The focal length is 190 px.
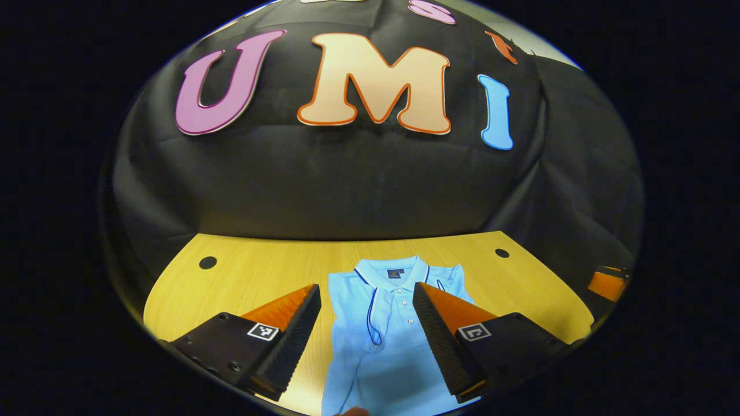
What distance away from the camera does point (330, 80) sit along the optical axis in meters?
0.27

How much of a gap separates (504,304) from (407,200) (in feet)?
1.21

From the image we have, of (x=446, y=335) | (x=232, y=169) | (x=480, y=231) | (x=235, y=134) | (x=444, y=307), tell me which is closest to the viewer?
(x=446, y=335)

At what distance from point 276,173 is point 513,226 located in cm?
77.0

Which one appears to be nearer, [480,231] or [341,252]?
[341,252]

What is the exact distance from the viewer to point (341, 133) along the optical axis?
12.91 inches

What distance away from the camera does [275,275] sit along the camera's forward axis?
1.058 feet

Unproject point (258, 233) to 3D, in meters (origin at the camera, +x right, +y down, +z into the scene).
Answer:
(-0.285, 0.066, 0.409)

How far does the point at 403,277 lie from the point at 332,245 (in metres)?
0.20

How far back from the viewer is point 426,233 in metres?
0.52

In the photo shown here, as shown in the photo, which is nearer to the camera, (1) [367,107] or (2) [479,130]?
(1) [367,107]

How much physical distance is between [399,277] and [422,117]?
0.39 metres

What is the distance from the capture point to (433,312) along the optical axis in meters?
0.10

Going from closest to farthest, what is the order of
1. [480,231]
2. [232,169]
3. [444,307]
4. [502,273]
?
1. [444,307]
2. [232,169]
3. [502,273]
4. [480,231]

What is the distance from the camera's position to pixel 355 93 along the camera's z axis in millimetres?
290

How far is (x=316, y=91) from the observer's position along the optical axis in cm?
27.1

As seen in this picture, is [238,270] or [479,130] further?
[479,130]

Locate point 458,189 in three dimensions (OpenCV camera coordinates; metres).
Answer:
(0.239, -0.065, 0.458)

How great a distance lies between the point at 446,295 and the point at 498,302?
31.1 centimetres

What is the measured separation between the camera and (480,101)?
339 millimetres

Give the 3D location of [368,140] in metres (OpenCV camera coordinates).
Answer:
(-0.003, -0.162, 0.347)

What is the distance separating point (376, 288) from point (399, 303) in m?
0.05

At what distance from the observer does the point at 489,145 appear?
0.40 metres
